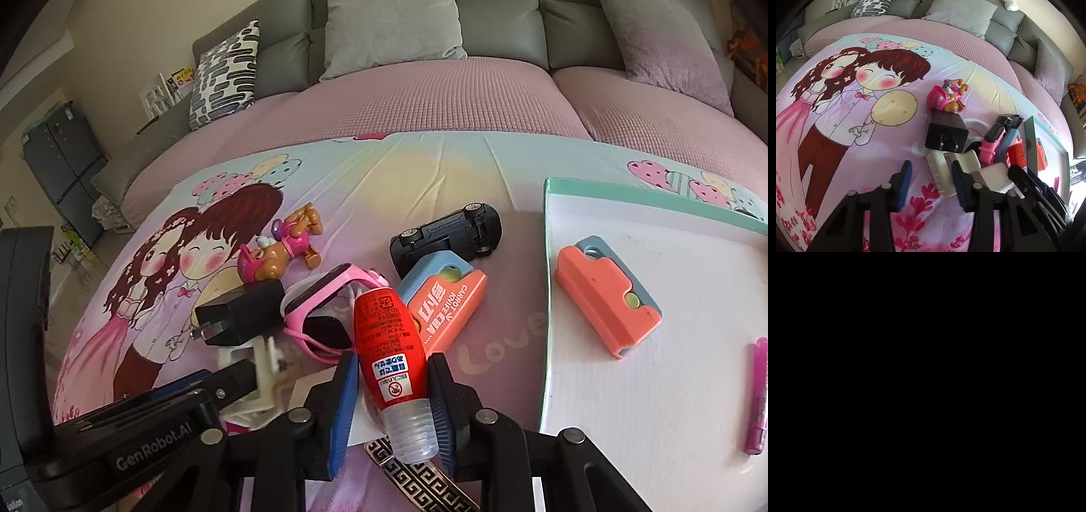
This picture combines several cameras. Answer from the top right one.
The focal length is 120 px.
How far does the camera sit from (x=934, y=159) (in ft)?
0.38

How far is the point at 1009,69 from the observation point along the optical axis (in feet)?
1.28

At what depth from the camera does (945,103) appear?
0.476 feet

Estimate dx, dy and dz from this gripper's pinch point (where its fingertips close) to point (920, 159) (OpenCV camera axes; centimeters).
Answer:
(-1.1, -0.5, 0.5)

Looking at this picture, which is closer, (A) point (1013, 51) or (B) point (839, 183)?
(B) point (839, 183)

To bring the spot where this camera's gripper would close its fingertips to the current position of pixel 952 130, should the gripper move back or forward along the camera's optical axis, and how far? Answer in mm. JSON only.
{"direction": "back", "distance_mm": 25}

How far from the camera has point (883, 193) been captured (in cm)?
7.0

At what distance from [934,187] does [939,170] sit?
0.095 ft

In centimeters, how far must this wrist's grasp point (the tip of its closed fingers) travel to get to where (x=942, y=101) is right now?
7.7

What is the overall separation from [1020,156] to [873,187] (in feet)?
0.56

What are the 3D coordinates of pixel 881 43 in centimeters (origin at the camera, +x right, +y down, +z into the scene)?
(-12.5, -22.9, 22.2)

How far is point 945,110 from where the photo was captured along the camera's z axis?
0.489 feet

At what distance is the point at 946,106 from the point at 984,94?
0.12m

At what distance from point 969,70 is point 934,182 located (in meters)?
0.26

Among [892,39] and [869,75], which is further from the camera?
[892,39]

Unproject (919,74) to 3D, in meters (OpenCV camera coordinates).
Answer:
(-0.019, -0.106, 0.193)

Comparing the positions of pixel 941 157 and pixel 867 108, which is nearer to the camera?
pixel 941 157

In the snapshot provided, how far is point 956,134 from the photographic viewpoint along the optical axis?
107 millimetres

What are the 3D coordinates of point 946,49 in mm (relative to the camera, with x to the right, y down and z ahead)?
(50, -261, 300)

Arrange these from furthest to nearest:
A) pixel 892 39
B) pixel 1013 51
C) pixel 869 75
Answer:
pixel 1013 51
pixel 892 39
pixel 869 75

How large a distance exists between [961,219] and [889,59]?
0.29 m

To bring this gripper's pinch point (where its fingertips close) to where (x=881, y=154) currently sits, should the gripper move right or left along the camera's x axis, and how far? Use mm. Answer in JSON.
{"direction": "left", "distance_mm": 55}

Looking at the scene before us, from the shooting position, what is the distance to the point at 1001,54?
0.52m

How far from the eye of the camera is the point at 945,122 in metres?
0.11

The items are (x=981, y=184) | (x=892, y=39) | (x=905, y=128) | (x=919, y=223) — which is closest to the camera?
(x=981, y=184)

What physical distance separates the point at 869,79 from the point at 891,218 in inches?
8.06

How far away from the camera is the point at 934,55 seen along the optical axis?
23.8cm
